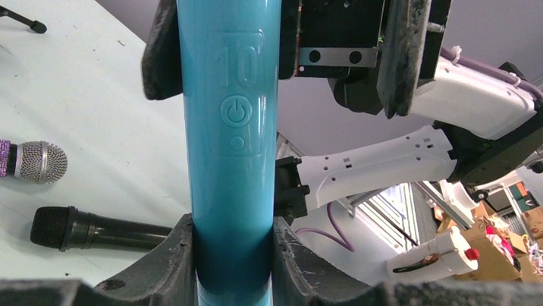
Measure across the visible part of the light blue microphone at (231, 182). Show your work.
Actual span ≈ 3.0 cm
Opposite edges: (190, 182), (273, 182)
Apparent span = 273 − 190 = 83 px
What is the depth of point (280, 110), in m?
0.739
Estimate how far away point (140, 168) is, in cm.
48.8
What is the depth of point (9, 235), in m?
0.342
